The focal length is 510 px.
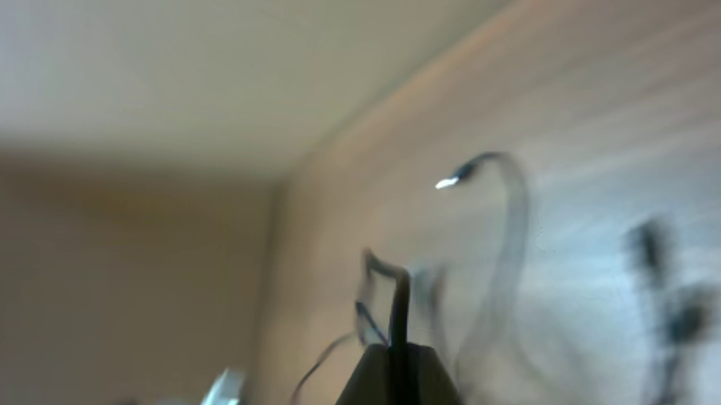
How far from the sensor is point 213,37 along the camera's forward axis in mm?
538

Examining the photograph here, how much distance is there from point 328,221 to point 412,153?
9.62 inches

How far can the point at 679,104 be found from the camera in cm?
27.3

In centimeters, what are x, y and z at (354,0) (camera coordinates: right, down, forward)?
(-0.5, -18.6, 46.5)

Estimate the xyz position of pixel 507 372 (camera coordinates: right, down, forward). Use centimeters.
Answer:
(11.0, 12.6, 37.6)

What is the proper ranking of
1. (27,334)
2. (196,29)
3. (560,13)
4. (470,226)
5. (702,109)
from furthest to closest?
(27,334)
(196,29)
(470,226)
(560,13)
(702,109)

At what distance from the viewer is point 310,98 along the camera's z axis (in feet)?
2.17

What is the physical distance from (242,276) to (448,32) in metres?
0.74

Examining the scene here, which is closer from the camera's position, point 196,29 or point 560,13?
point 560,13

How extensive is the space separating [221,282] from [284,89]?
0.55 metres

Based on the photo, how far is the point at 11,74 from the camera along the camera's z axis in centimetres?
64.5

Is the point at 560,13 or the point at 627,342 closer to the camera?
the point at 627,342

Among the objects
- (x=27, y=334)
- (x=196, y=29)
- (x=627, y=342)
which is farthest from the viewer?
(x=27, y=334)

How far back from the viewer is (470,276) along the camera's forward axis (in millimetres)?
433

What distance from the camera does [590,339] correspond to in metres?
0.31

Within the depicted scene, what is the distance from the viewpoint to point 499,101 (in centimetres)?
42.6

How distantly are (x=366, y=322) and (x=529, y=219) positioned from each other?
28.4 cm

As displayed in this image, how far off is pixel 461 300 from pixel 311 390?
378mm

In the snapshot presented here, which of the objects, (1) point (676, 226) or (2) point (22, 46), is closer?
(1) point (676, 226)

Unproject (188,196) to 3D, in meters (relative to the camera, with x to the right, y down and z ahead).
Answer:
(-0.341, -0.014, 1.057)

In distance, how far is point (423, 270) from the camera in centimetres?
50.2

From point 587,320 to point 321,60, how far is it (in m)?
0.39

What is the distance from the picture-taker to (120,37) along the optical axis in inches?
21.61
